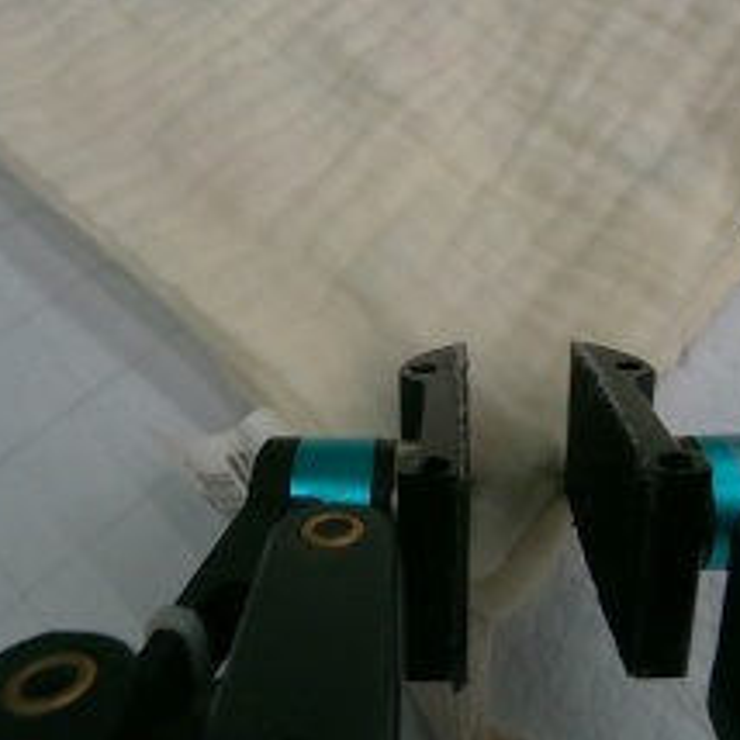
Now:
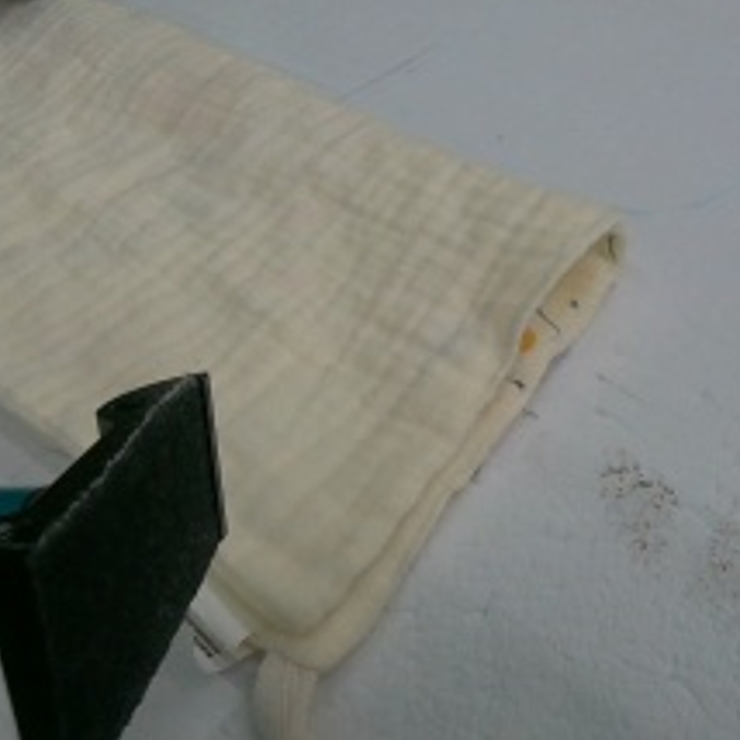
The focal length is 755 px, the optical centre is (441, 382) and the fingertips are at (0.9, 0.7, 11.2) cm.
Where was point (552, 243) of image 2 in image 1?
out of view
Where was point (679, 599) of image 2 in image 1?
out of view
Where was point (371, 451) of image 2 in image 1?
[549, 315]
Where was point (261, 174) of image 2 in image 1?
out of view
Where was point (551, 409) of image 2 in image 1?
out of view
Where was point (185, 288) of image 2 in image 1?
[285, 54]
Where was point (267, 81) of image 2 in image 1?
out of view
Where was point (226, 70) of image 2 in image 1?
out of view
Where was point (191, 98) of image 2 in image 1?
out of view
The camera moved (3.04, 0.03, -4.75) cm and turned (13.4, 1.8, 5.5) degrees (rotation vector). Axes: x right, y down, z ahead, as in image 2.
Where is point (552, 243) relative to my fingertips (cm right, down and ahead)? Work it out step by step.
In image 1: out of view, so can't triangulate
Estimated depth ≈ 19.5 cm
Right of the camera = (x − centre x) × depth / focal length = (552 − 441) × 19.5 / 755 = 2.9 cm
Down from the camera = (y − centre y) × depth / focal length = (243 − 382) × 19.5 / 755 = -3.6 cm
Offset = (right, down, depth) − fingertips = (2.9, -3.6, 19.5) − (0.9, 0.7, 11.2) = (2.0, -4.3, 8.3) cm
Between the fingers? no
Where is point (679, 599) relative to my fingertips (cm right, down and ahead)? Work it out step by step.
In image 1: out of view, so can't triangulate
Estimated depth ≈ 15.3 cm
Right of the camera = (x − centre x) × depth / focal length = (679 − 441) × 15.3 / 755 = 4.8 cm
Down from the camera = (y − centre y) × depth / focal length = (599 − 382) × 15.3 / 755 = 4.4 cm
Offset = (right, down, depth) − fingertips = (4.8, 4.4, 15.3) − (0.9, 0.7, 11.2) = (3.9, 3.7, 4.1) cm
Between the fingers? no
